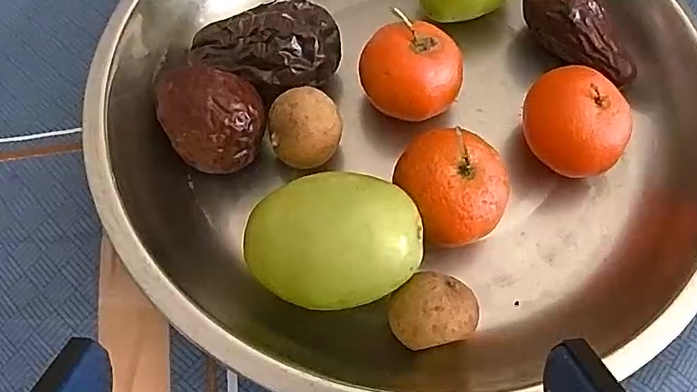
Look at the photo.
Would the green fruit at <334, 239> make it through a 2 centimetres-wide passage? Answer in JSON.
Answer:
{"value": false}
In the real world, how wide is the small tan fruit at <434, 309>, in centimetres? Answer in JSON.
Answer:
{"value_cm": 2.5}
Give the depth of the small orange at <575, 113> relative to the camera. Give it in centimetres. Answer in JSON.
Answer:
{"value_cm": 16.0}
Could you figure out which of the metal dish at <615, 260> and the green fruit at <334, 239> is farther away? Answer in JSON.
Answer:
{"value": "metal dish"}
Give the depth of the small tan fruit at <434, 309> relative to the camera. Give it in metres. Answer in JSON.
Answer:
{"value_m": 0.145}
